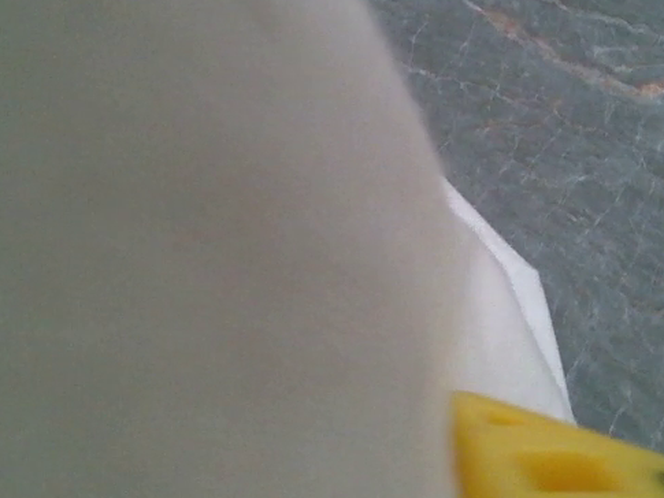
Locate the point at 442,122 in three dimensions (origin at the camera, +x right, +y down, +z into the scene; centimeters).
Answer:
(4.8, -5.5, 22.9)

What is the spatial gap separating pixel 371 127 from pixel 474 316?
0.087 meters

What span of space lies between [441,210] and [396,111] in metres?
0.052

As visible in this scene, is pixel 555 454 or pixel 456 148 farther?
pixel 456 148

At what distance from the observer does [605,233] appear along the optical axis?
0.696 feet

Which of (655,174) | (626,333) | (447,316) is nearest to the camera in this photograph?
(447,316)

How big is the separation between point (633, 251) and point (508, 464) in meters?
0.175

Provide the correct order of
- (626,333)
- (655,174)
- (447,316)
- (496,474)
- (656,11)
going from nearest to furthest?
1. (496,474)
2. (447,316)
3. (626,333)
4. (655,174)
5. (656,11)

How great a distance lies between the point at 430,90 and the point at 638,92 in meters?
0.096

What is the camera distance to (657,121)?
230 mm

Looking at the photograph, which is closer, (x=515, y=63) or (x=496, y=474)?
(x=496, y=474)

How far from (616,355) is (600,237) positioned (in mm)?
47

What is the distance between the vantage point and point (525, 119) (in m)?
0.230

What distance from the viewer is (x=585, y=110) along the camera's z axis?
9.11 inches

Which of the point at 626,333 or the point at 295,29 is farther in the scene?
the point at 295,29

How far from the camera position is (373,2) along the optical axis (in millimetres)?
252

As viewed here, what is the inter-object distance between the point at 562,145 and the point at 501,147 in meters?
0.027

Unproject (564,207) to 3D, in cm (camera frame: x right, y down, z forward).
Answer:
(9.6, -1.7, 21.6)

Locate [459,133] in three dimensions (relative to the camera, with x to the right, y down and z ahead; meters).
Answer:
(0.055, -0.050, 0.228)

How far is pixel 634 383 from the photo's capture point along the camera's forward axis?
0.632 feet

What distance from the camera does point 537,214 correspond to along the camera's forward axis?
215 mm

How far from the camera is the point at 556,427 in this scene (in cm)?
7.6

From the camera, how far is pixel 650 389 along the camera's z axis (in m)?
0.192
